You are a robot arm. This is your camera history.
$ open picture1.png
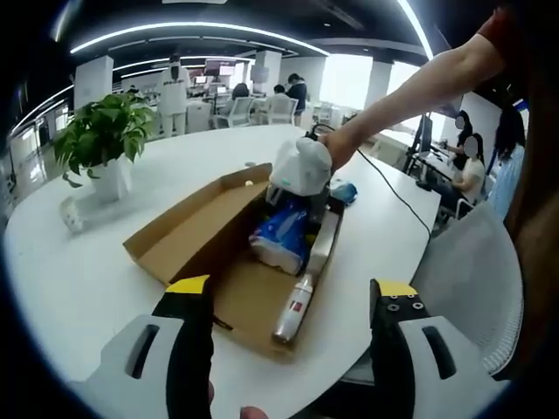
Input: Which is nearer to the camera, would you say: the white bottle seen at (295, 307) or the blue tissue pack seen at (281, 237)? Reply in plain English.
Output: The white bottle sits closer.
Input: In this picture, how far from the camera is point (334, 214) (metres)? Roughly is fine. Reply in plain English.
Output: Around 0.35 meters.
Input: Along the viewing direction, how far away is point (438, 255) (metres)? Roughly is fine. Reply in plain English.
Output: Approximately 0.33 meters.
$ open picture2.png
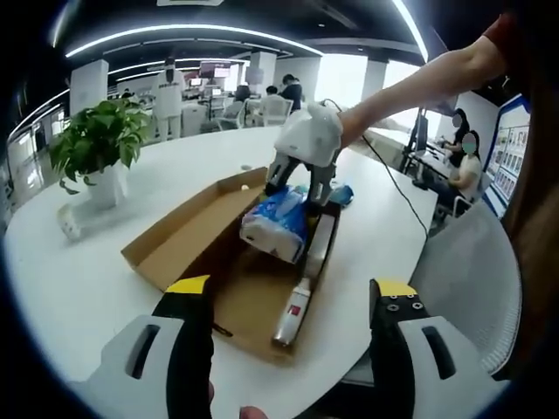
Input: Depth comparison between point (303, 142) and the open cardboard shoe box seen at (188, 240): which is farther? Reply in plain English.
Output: Probably the open cardboard shoe box seen at (188, 240).
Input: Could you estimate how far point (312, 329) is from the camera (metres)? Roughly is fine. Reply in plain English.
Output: I'd say 0.23 meters.
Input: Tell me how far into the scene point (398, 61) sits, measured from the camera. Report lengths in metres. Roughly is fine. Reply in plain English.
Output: Roughly 3.26 meters from the viewpoint.
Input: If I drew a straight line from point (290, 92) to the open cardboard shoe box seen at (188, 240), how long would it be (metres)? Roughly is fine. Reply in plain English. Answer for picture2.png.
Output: They're about 3.39 meters apart.
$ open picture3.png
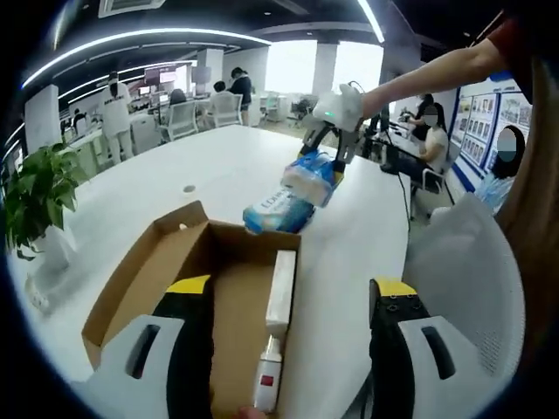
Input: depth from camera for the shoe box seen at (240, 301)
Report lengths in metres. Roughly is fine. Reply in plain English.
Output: About 0.26 meters.
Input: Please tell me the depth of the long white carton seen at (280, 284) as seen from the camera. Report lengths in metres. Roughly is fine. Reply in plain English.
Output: The camera is 0.23 meters from the long white carton seen at (280, 284).
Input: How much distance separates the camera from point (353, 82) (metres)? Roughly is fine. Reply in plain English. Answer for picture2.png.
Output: The depth is 4.41 meters.
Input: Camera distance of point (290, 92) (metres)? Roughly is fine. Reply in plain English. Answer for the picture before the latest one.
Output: Its depth is about 2.95 meters.
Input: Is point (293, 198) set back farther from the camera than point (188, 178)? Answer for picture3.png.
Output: No
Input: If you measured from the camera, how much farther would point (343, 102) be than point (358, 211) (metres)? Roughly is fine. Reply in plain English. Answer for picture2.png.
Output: The gap is 4.31 meters.
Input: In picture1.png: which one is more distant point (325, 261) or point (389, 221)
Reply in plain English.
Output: Point (389, 221) is more distant.
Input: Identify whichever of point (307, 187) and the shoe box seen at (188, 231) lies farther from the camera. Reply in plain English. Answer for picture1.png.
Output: The shoe box seen at (188, 231).
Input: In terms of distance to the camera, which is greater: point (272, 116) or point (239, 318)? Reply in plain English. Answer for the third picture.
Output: I think point (272, 116).
